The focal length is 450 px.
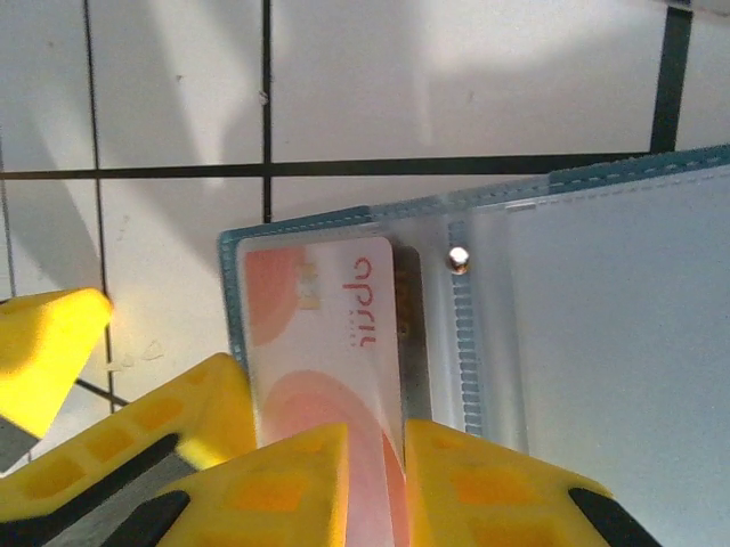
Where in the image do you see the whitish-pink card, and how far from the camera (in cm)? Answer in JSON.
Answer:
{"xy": [325, 331], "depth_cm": 10.8}

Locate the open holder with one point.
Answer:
(232, 296)

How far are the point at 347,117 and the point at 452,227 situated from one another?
41 mm

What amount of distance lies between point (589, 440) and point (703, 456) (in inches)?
0.76

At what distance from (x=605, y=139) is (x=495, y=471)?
64mm

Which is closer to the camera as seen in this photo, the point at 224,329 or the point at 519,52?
the point at 519,52

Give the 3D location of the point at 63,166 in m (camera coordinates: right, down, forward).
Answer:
(-0.138, -0.051, 0.204)

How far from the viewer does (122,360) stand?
196mm

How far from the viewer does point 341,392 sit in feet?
0.353

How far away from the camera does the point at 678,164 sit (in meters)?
0.080

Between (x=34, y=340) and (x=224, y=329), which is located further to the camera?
(x=34, y=340)

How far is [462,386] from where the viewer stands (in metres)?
0.106

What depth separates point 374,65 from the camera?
111mm

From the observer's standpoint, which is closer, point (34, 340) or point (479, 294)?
point (479, 294)

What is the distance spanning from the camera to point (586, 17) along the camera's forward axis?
0.279 feet

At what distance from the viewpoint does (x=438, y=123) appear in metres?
0.104

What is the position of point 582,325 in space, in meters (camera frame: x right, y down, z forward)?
(0.045, 0.010, 0.092)

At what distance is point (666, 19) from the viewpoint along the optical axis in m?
0.079

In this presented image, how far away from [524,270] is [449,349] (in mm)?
25
